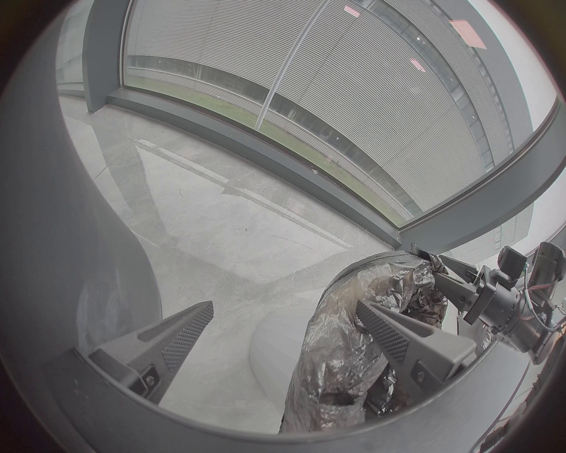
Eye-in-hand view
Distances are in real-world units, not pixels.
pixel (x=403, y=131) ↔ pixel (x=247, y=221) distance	52.3 centimeters.
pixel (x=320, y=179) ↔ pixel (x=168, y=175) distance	44.1 centimeters.
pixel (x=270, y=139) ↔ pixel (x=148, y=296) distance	52.2 centimeters.
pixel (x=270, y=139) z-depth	45.6 centimeters.
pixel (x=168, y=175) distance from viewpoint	30.7 centimeters.
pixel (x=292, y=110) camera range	38.3 centimeters.
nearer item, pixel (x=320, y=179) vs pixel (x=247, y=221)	Pixel (x=247, y=221).
